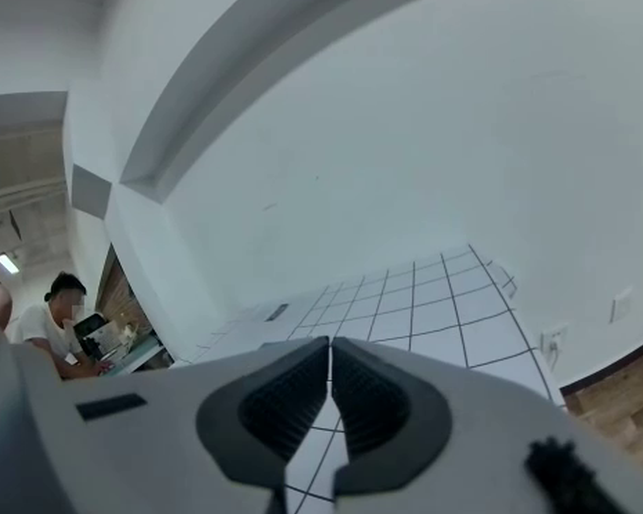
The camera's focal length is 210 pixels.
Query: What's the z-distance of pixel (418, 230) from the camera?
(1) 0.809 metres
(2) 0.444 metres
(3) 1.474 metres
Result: 2
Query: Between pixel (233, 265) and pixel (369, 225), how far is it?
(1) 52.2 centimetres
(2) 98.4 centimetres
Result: 1
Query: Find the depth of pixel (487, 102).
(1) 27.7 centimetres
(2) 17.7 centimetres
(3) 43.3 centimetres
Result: 1
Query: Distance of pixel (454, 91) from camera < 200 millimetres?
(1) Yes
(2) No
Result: 2
